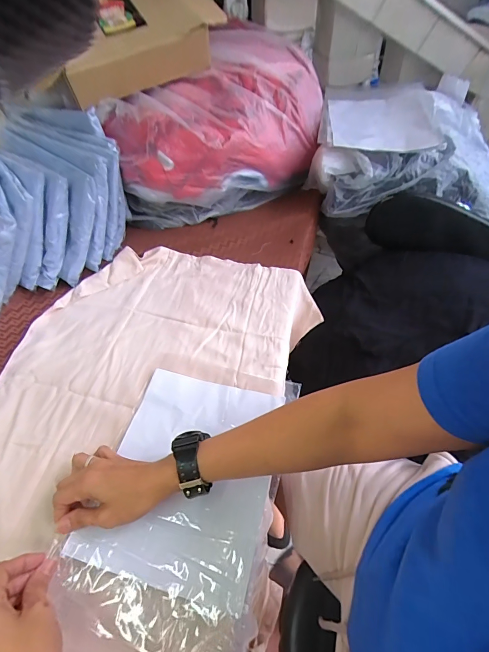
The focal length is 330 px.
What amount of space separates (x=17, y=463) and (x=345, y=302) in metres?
0.58

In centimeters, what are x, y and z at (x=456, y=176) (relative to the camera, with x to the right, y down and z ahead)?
(41.4, -29.3, 65.4)

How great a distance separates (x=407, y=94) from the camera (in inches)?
30.80

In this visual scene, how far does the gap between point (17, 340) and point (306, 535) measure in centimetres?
57.3

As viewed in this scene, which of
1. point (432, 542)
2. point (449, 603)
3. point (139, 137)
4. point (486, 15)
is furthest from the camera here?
point (486, 15)

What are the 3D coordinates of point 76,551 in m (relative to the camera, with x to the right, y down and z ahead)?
(-0.184, 0.247, 0.366)

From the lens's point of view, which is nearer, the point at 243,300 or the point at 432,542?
the point at 432,542

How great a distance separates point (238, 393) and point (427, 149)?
1.978 feet

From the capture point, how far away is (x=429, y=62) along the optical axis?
950mm

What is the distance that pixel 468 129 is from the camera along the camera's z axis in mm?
917

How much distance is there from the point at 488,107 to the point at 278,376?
103.3cm

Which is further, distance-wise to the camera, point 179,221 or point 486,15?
point 486,15

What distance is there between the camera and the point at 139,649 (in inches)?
12.70

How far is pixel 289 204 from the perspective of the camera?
0.77 metres

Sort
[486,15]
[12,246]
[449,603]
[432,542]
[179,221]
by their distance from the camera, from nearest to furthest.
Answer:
1. [449,603]
2. [432,542]
3. [12,246]
4. [179,221]
5. [486,15]

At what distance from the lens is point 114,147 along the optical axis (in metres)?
0.59

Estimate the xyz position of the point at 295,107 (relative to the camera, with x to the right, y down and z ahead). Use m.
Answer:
(0.105, -0.450, 0.687)

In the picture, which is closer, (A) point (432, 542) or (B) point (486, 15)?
(A) point (432, 542)

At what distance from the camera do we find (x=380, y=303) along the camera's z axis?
602mm

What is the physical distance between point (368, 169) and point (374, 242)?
0.15 meters

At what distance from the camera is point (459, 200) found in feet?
2.18

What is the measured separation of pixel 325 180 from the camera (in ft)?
2.30

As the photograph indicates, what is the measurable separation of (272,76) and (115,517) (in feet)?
2.60
